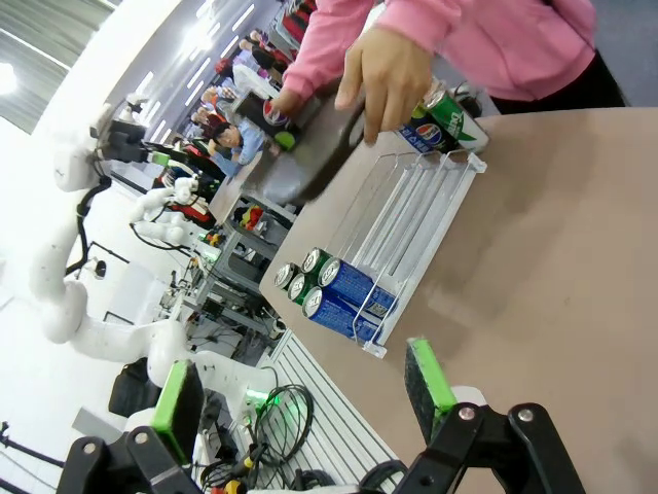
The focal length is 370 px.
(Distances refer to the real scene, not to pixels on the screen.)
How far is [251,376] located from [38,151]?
4154 mm

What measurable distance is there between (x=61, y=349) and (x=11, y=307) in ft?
2.621

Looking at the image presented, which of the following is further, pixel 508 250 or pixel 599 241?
pixel 508 250

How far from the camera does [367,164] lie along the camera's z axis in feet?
3.293

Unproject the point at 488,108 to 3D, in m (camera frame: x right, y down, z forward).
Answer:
(1.030, -0.947, 2.132)

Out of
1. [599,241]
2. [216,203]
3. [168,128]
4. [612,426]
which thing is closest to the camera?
[612,426]

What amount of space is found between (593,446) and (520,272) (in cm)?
25.0

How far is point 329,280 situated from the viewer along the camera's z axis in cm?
56.0

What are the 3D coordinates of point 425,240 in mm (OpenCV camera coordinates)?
(169, -27, 643)

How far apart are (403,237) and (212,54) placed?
513.7 centimetres

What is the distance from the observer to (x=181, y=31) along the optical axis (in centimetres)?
414.9

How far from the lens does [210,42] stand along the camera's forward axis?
4.553m

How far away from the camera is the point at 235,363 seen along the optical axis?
1.072 meters

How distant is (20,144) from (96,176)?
4076 mm

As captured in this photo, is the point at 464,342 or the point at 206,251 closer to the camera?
the point at 464,342

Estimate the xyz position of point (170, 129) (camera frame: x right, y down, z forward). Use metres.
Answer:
(-2.212, -1.753, 4.663)

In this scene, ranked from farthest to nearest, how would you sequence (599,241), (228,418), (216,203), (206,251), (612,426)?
(216,203) → (206,251) → (228,418) → (599,241) → (612,426)

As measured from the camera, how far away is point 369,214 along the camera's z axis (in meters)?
0.857

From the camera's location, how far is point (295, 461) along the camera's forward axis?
2.789 feet

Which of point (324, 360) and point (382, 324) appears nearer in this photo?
point (382, 324)

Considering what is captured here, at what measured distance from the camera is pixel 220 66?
14.876ft

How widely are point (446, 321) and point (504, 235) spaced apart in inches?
6.04

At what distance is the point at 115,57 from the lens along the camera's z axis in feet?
11.495
